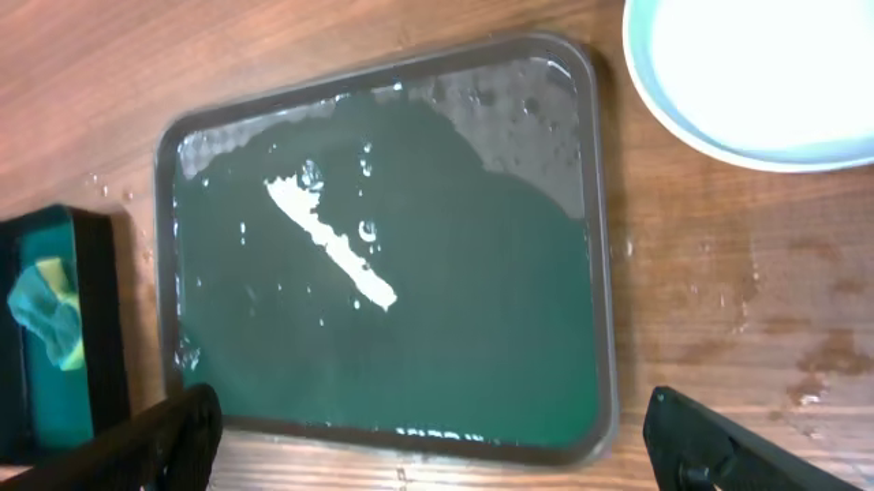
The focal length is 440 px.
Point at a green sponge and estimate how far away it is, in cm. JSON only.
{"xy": [44, 299], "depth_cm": 46.6}
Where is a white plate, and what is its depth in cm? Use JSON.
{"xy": [751, 68], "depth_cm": 26.0}
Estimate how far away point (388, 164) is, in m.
0.350
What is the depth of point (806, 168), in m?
0.234
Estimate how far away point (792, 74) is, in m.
0.253
